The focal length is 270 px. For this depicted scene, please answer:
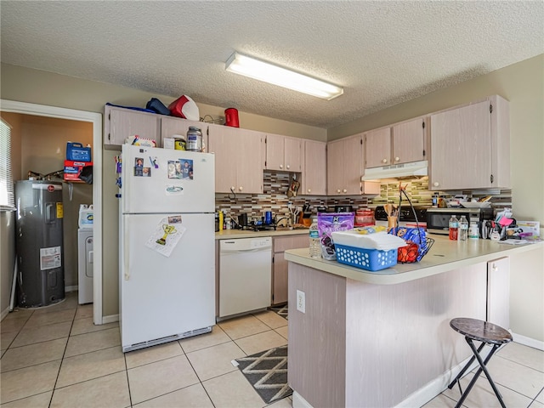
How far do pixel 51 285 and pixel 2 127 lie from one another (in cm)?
190

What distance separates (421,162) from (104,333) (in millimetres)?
3632

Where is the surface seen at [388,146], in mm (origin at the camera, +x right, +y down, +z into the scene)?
(1396, -690, 3289)

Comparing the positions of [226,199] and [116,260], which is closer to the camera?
[116,260]

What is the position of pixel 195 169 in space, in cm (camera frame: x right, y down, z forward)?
(-70, -32, 251)

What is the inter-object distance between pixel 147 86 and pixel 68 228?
2.51 meters

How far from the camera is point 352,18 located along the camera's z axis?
1854mm

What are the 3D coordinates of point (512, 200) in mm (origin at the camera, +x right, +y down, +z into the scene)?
(2202, -35, 2498)

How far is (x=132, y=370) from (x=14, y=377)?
2.53 ft

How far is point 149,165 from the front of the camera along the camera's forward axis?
7.55ft

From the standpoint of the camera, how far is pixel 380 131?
3381mm

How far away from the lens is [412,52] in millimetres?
2283

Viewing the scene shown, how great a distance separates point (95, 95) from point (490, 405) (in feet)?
13.4

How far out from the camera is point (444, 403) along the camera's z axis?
1.69 meters

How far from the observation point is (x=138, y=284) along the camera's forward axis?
2.28 metres

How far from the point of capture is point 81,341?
8.04 ft

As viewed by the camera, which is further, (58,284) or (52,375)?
(58,284)

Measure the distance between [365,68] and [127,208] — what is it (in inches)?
96.9

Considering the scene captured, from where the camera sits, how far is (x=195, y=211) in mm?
2516

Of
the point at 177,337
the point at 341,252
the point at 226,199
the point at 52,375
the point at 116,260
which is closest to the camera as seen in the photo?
the point at 341,252

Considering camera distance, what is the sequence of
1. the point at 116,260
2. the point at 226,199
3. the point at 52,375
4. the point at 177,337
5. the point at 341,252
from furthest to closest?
the point at 226,199, the point at 116,260, the point at 177,337, the point at 52,375, the point at 341,252

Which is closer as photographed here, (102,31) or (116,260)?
(102,31)

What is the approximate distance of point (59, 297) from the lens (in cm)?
347
